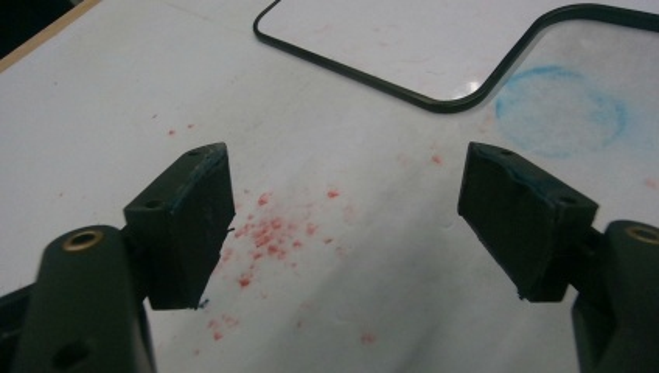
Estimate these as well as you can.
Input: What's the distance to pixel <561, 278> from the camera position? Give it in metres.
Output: 0.08 m
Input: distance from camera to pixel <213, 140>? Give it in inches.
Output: 7 in
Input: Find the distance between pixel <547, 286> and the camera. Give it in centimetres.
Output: 8 cm
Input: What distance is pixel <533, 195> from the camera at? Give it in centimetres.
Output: 8 cm
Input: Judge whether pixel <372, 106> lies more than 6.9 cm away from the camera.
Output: yes
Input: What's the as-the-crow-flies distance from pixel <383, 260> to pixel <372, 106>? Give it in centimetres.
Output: 8 cm
